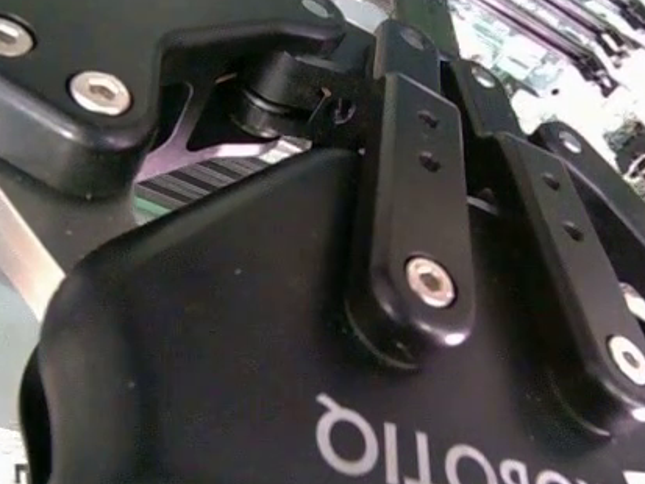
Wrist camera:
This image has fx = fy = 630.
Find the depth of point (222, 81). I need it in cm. 10.4 centimetres.
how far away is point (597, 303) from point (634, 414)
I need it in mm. 14 millimetres.
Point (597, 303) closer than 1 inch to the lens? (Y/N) N.
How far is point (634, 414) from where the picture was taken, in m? 0.065 metres.
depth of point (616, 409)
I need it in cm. 6.5 centimetres.
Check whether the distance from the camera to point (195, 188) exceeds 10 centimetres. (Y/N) Y.
